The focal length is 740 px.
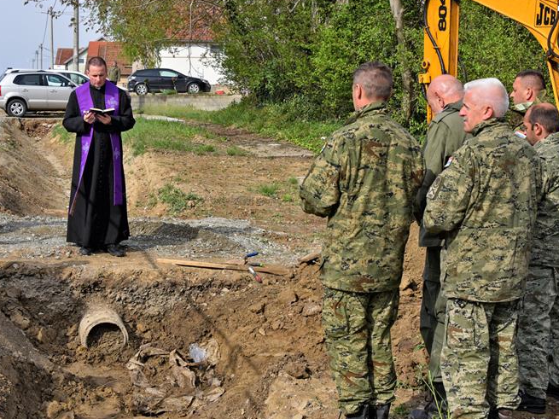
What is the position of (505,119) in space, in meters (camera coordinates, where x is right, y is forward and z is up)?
(1.31, 4.33, 0.52)

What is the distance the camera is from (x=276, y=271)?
836 cm

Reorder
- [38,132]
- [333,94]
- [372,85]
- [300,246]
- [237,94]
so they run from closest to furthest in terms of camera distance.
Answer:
[372,85] → [300,246] → [333,94] → [38,132] → [237,94]

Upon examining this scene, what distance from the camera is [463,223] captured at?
4146 mm

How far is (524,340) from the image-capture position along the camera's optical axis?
5003 millimetres

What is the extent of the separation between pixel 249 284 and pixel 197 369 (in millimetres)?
1275

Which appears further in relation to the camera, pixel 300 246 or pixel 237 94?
pixel 237 94

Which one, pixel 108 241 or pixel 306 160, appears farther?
pixel 306 160

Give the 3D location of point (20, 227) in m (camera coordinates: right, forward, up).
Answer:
(-3.44, 9.81, -0.24)

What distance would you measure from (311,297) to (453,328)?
342 cm

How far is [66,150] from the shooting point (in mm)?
20183

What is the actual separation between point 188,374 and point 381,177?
3545mm

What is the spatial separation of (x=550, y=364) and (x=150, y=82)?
3479cm

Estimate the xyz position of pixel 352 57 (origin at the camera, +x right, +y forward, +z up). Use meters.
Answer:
(1.91, 19.31, 3.94)

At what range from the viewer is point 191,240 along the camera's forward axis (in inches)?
382

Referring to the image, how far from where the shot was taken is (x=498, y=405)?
14.2ft

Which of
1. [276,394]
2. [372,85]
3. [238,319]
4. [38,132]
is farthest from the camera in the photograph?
[38,132]

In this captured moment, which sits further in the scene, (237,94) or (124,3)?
(237,94)

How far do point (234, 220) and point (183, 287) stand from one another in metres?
3.45

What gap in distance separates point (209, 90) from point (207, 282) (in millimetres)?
31815

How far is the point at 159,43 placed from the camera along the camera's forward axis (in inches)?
1045

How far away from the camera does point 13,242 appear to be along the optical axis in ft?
29.2

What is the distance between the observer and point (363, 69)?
428cm
